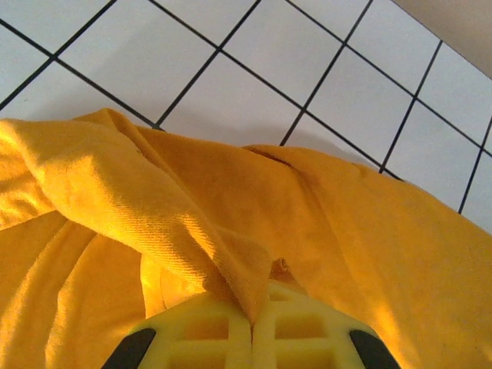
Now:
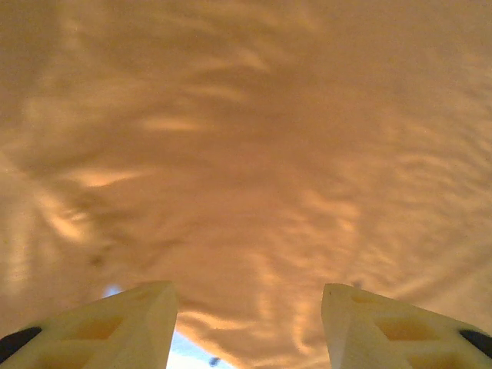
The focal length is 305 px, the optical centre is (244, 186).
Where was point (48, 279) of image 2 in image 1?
out of view
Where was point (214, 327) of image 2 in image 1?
out of view
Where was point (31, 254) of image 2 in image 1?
out of view
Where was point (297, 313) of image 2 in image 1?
out of view
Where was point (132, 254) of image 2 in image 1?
out of view
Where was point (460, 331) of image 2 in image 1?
on the gripper
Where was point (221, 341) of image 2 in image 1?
out of view
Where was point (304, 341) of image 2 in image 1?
out of view
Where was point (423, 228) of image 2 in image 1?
out of view
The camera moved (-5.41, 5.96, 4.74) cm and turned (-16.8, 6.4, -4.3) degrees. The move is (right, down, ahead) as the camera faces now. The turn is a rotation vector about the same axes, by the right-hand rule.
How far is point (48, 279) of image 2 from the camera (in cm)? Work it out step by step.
In image 1: out of view, so can't triangulate
Estimated depth ≈ 16.8 cm
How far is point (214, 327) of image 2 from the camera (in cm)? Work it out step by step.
In image 1: out of view, so can't triangulate
Estimated depth ≈ 20.6 cm
